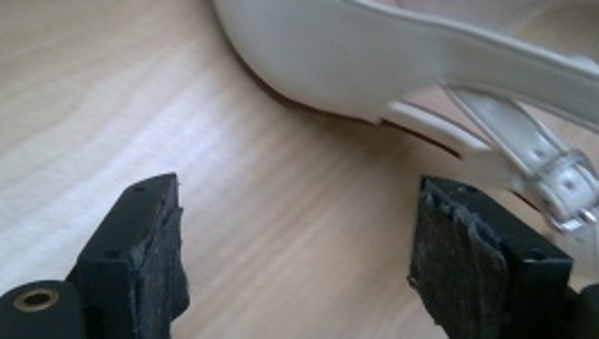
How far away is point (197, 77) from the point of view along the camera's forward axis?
16.5cm

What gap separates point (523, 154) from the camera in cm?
11.4

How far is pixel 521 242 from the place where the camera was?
79 mm

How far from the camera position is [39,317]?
0.062 m

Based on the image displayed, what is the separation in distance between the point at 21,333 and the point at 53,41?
0.116 m

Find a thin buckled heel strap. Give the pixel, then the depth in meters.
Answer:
(561,177), 0.110 meters

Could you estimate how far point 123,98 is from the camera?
15.1 cm

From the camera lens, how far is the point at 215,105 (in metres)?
0.164

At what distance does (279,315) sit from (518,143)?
79 mm

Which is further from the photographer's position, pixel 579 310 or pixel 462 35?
pixel 462 35

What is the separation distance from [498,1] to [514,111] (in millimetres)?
73

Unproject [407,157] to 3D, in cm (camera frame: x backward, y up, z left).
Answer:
(-19.0, 0.4, -4.0)

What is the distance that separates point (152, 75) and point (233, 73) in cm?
2.9

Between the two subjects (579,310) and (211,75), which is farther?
(211,75)

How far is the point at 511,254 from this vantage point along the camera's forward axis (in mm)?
76

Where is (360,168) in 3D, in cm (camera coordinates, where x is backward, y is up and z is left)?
(-17.8, 0.0, -2.1)

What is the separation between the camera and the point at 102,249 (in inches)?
2.81
